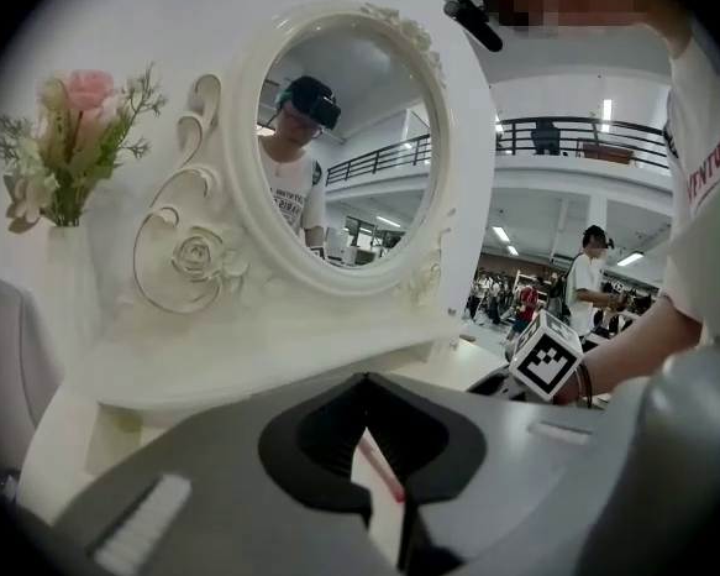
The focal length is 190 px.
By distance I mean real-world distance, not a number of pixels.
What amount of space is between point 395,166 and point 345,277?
13.240 ft

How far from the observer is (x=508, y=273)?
13.710ft

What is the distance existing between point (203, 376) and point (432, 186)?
23.94 inches

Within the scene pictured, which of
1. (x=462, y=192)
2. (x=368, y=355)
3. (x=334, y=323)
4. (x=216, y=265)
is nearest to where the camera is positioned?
(x=216, y=265)

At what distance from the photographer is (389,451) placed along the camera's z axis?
0.269 feet

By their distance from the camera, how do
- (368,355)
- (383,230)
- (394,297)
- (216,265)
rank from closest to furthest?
(216,265) → (368,355) → (394,297) → (383,230)

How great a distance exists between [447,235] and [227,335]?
572 mm

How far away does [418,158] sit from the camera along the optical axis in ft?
10.160

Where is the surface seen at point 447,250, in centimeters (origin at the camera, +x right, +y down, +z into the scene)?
(27.3, -11.7, 53.9)

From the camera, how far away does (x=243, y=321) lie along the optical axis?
0.814 feet

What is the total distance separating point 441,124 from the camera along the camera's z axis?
1.290ft

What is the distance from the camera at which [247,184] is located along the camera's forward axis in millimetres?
192

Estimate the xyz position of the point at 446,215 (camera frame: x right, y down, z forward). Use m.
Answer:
(0.243, -0.204, 0.475)

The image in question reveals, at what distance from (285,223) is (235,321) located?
6.23 inches

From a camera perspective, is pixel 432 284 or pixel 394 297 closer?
pixel 394 297

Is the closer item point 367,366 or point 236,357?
point 236,357

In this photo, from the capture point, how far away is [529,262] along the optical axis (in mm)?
3973

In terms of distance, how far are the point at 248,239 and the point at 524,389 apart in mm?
391

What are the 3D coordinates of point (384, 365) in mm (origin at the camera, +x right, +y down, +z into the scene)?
(53, 169, 387)

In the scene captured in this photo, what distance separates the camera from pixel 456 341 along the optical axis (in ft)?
1.544

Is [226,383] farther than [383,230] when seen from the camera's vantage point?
No

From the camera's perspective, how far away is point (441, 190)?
45.1 centimetres

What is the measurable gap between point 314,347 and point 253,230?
0.173 metres
